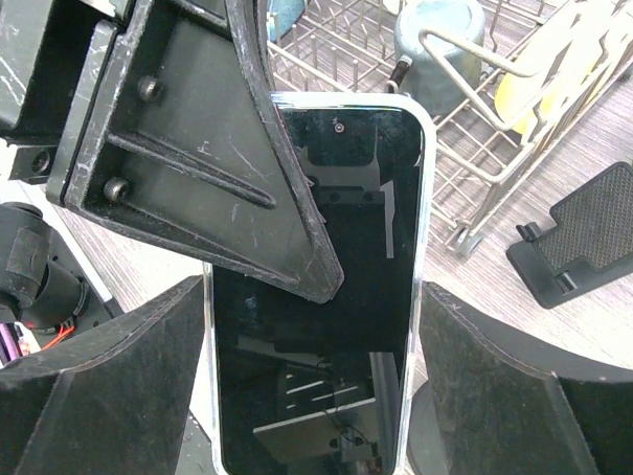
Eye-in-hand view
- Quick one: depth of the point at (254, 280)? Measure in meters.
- 0.141 m
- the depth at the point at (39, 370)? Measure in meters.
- 0.067 m
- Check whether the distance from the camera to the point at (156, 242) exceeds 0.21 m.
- no
